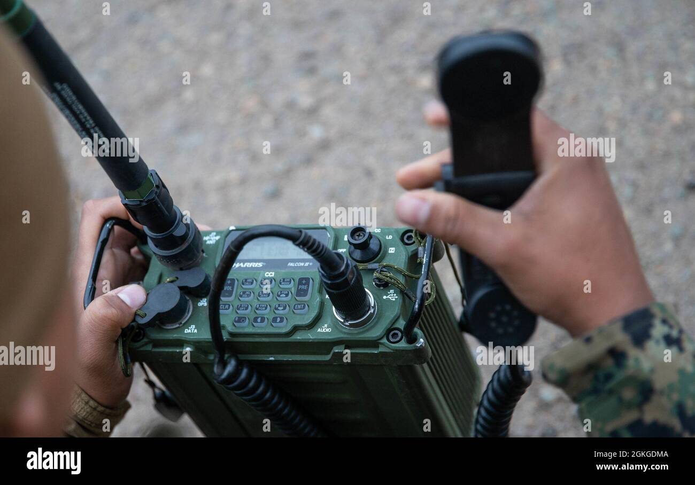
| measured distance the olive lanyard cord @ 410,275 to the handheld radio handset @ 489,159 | 0.131m |
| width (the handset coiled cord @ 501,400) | 0.023m |
